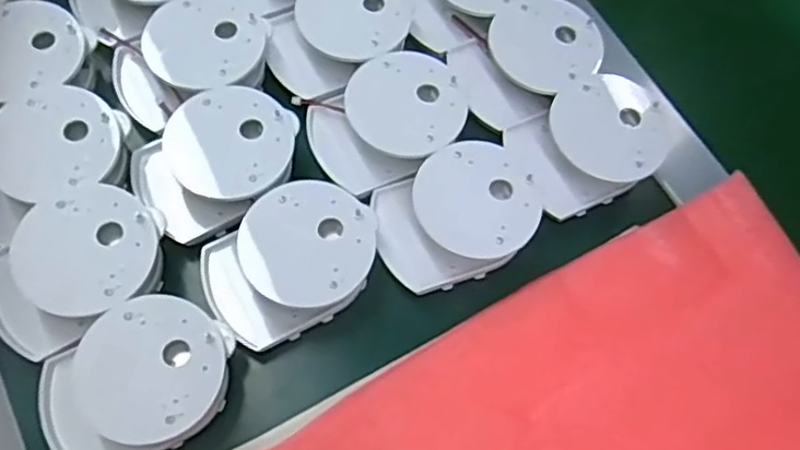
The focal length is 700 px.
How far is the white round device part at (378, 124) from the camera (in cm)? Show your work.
Edges: (324, 171), (451, 70)
Physical span ≈ 8.6 cm
Span in pixels = sqrt((451 - 324)^2 + (171 - 70)^2) = 162 px
Distance = focal length * physical span / span in pixels = 700 * 8.6 / 162 = 37.2 cm
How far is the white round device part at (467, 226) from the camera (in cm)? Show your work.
Edges: (383, 262), (524, 171)
Physical span ≈ 8.4 cm
Span in pixels = sqrt((524 - 383)^2 + (262 - 171)^2) = 168 px
Distance = focal length * physical span / span in pixels = 700 * 8.4 / 168 = 35.0 cm
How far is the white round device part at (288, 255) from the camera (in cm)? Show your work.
Edges: (225, 324), (364, 204)
Physical span ≈ 8.8 cm
Span in pixels = sqrt((364 - 225)^2 + (324 - 204)^2) = 184 px
Distance = focal length * physical span / span in pixels = 700 * 8.8 / 184 = 33.5 cm
